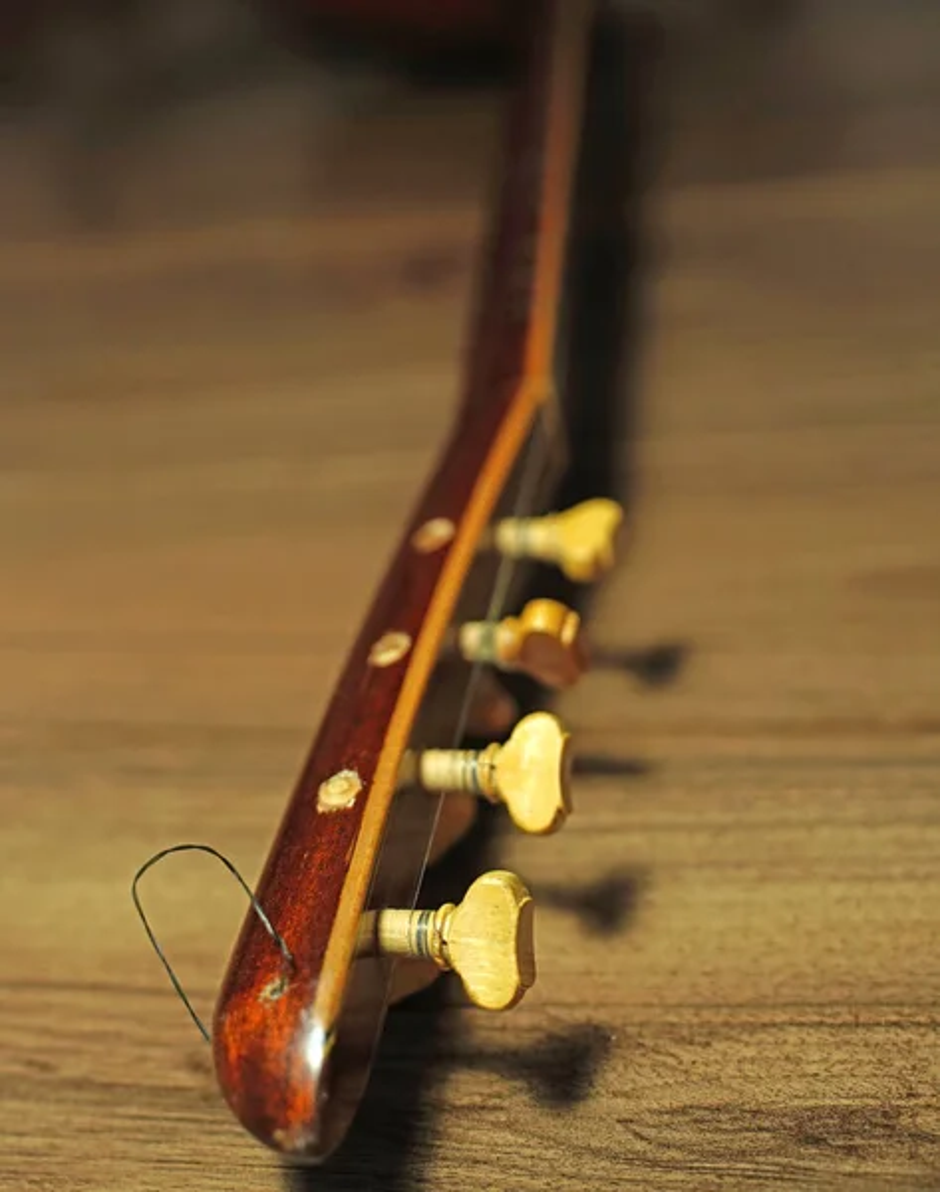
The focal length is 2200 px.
Distance, the surface at (374, 851) to the gold tuning peg near (470, 938)? Answer in a sentence. Answer: Between the surface at (374, 851) and the gold tuning peg near (470, 938), the distance is 2.9 centimetres.
Let me know the depth of the gold tuning peg near (470, 938). Answer in a sentence. Answer: The distance between the camera and the gold tuning peg near (470, 938) comes out to 47.6 centimetres.
What's the camera's distance to the surface at (937, 928)? Answer in a sentence. Answer: The picture puts the surface at (937, 928) at a depth of 55.0 centimetres.
Camera-to-surface at (374, 851) range? Answer in a sentence. Answer: The surface at (374, 851) lies at roughly 48.3 centimetres from the camera.
what is distance of the surface at (853, 946) to the camera
Answer in a sentence. Answer: From where the picture was taken, the surface at (853, 946) is about 54.9 centimetres away.
In the actual world, the surface at (318, 801) is how far from the surface at (937, 928)? Answer in a sentence. Answer: The estimated distance from the surface at (937, 928) to the surface at (318, 801) is 16.4 centimetres.
does the surface at (318, 801) exceed 36 centimetres in distance from the camera
Write 1 for yes and 0 for no. Answer: 1
